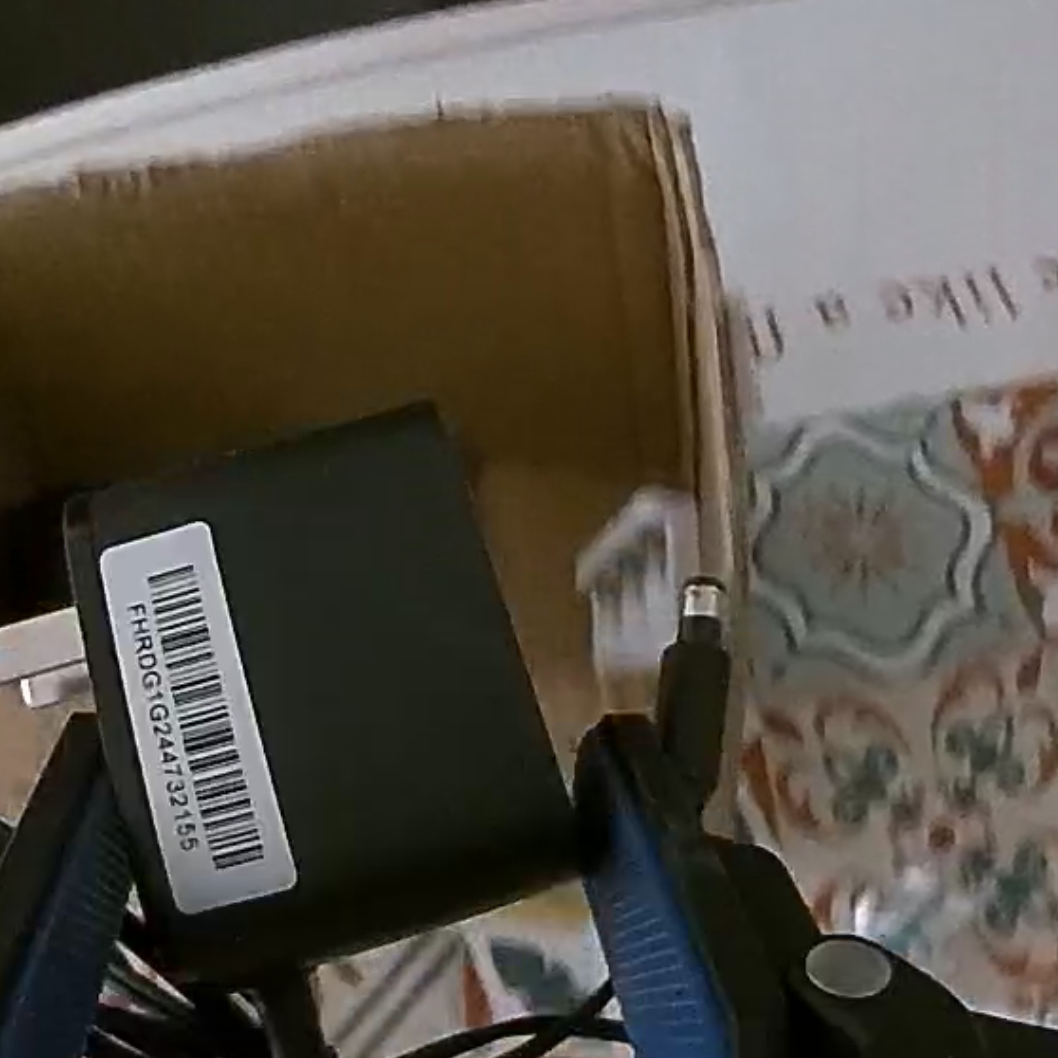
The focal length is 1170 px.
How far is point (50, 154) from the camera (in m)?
0.600
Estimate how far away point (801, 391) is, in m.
0.389
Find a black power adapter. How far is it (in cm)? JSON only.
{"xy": [334, 766], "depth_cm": 10.2}
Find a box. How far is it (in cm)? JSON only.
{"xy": [503, 270], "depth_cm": 30.7}
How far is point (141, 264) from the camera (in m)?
0.320
